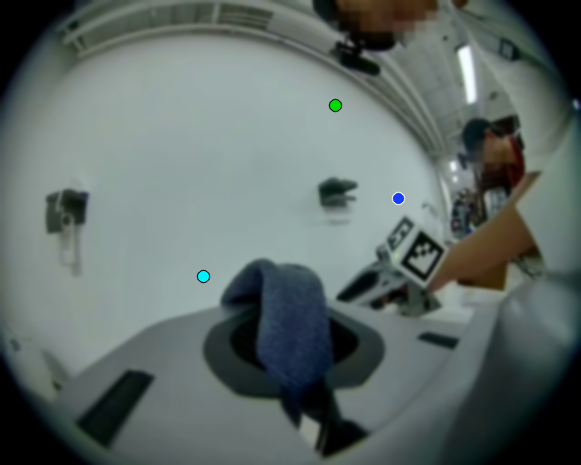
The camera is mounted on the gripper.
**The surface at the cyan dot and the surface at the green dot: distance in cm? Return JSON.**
{"estimate_cm": 125.1}

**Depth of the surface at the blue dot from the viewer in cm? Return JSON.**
{"estimate_cm": 97.7}

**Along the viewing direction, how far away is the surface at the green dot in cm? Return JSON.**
{"estimate_cm": 75.0}

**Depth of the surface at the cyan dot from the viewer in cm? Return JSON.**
{"estimate_cm": 37.5}

